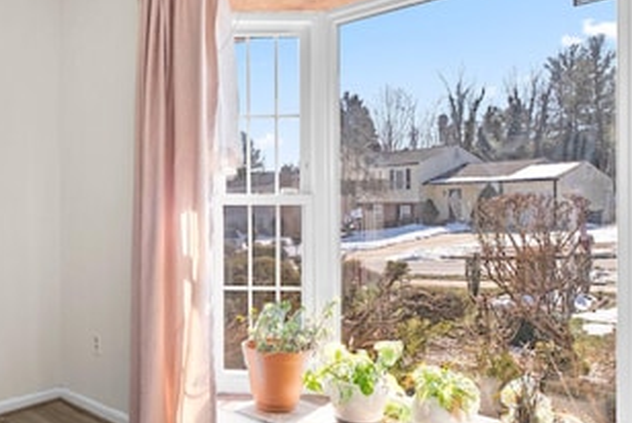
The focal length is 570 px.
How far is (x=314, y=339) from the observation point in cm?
247

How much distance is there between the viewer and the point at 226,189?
265cm

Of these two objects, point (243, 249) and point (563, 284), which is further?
point (243, 249)

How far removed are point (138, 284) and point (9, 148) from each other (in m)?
1.23

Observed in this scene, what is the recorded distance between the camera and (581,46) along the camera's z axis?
213 cm

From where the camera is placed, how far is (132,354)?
248 centimetres

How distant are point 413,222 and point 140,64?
4.44 feet

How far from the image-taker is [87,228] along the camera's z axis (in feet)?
9.76

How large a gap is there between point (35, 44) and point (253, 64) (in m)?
1.37

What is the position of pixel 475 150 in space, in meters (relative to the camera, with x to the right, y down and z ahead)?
(0.58, -0.23, 2.35)

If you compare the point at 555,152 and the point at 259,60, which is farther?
the point at 259,60

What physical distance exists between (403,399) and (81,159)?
2.04m

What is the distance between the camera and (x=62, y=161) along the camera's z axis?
124 inches

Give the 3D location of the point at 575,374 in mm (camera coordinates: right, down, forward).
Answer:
(829, 542, 2122)

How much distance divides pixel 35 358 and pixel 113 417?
64 centimetres

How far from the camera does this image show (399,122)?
98.9 inches

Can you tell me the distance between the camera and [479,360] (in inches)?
91.1

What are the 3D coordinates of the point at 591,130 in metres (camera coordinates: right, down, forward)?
(0.88, -0.27, 2.11)

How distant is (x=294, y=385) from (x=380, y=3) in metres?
1.62

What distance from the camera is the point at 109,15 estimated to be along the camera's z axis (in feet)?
9.26

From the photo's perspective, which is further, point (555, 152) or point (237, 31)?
point (237, 31)
